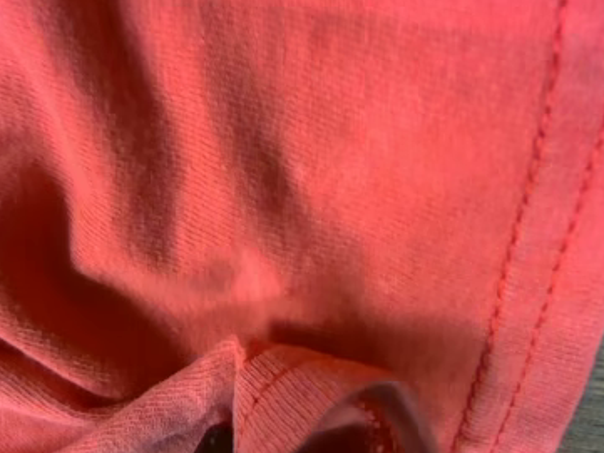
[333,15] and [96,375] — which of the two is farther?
[96,375]

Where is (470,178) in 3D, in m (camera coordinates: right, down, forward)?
(0.022, -0.006, 0.073)

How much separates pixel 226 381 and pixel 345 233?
0.107 ft

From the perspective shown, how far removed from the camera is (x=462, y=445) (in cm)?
8.7

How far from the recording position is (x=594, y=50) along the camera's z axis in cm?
6.6

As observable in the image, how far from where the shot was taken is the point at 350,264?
82 mm

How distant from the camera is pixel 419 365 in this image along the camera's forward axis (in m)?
0.085

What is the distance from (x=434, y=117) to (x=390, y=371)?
4.0 centimetres

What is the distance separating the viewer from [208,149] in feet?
0.263

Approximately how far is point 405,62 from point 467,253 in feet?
0.089

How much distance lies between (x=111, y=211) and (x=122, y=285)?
0.014 m

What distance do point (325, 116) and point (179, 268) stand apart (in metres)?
0.034

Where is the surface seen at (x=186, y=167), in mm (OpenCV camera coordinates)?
(-18, -9, 83)

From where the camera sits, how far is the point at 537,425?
83 mm

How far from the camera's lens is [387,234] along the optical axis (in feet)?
0.258

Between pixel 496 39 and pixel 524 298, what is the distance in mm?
34

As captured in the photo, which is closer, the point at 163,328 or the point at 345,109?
the point at 345,109

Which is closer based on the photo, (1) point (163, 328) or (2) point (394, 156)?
(2) point (394, 156)

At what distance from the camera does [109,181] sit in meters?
0.084

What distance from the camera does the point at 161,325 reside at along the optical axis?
0.095 meters

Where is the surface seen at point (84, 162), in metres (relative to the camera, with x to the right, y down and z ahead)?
(-0.035, -0.010, 0.084)
